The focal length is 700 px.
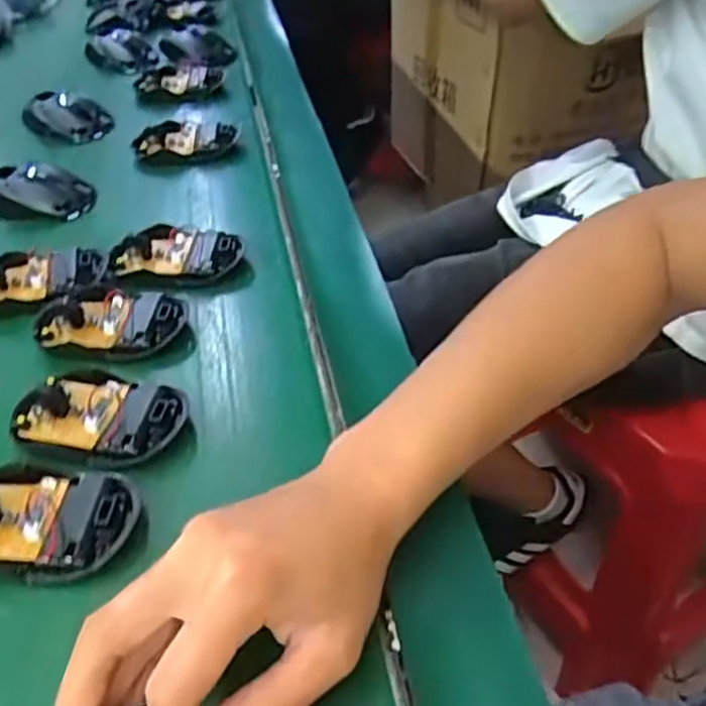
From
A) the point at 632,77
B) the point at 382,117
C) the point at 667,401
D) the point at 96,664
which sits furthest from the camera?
the point at 382,117

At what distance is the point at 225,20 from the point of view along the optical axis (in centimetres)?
89.9

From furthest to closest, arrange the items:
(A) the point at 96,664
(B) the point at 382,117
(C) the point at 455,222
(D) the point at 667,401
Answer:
(B) the point at 382,117
(C) the point at 455,222
(D) the point at 667,401
(A) the point at 96,664

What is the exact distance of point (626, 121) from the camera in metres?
1.117

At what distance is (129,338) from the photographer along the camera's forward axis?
1.404 feet

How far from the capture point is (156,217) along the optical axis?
60.0 cm

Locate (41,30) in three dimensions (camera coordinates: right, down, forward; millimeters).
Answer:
(-447, -463, 1012)

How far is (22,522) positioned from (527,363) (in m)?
0.250

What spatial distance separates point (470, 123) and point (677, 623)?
0.817 metres

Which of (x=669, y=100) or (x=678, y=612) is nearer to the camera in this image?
(x=669, y=100)

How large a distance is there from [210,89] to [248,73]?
2.31 inches

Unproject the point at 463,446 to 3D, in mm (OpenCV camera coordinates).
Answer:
(50, 43, 321)

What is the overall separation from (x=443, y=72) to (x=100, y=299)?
806mm

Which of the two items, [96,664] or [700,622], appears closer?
[96,664]

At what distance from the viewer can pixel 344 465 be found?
307 mm

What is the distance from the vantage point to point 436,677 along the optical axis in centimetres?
28.5

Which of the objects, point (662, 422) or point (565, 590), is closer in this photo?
point (662, 422)

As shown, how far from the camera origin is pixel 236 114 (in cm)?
70.1

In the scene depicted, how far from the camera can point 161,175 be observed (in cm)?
62.2

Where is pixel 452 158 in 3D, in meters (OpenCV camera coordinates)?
(0.180, -0.351, 1.274)

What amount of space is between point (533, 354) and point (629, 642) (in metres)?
0.760

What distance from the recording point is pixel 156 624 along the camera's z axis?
254mm

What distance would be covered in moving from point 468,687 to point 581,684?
80.1cm
